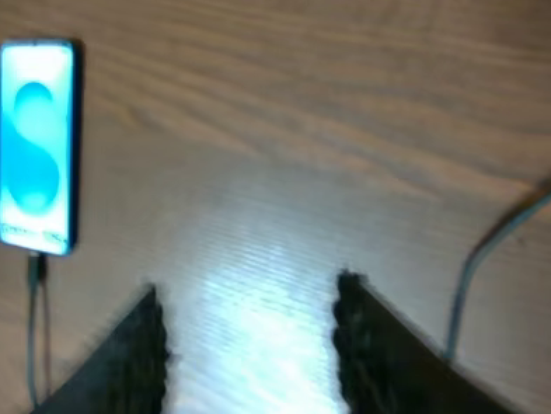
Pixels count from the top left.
* **fingertip-to-charger at [534, 212] lateral offset:** right: 155 millimeters
* **remaining end effector advance to the phone at [39, 143]:** 243 millimeters
* **hand lateral shift for the phone at [39, 143]:** left: 150 millimeters
